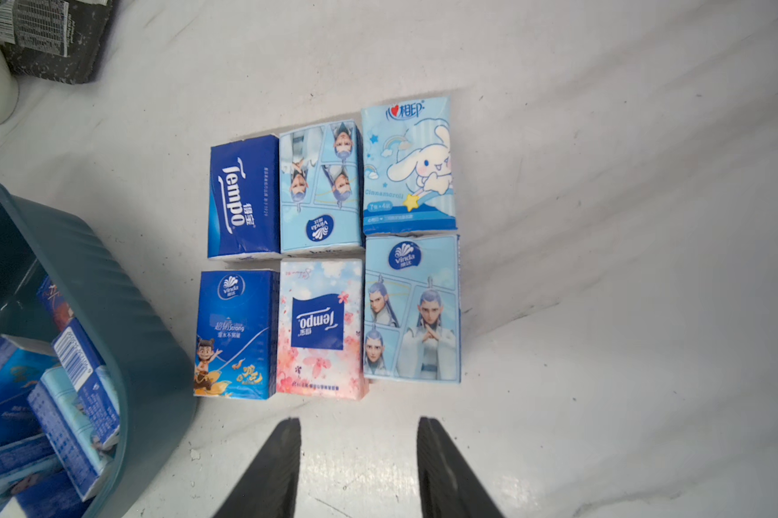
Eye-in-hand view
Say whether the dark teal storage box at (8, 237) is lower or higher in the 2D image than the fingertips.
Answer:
Higher.
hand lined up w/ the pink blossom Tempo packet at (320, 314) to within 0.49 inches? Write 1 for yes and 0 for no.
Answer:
0
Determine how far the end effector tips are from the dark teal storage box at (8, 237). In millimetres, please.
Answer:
341 millimetres.
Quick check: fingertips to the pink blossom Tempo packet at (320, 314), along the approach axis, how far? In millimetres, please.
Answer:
80 millimetres.
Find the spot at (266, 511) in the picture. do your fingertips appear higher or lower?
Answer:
Higher.
